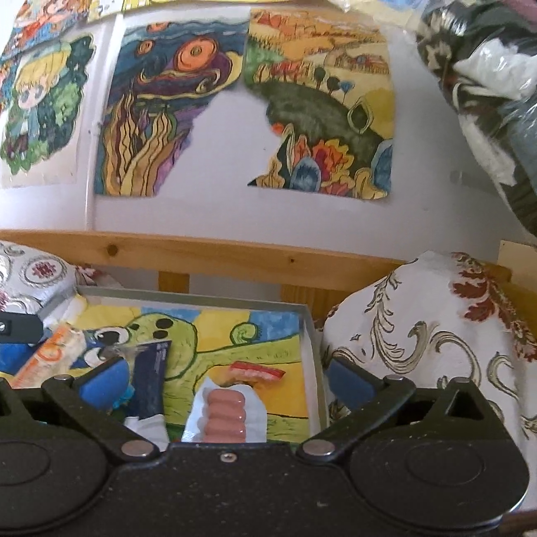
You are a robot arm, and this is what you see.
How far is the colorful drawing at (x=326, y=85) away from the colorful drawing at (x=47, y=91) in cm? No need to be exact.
Roughly 59 centimeters
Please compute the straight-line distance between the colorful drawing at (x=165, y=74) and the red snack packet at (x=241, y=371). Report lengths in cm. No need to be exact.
Roughly 52 centimeters
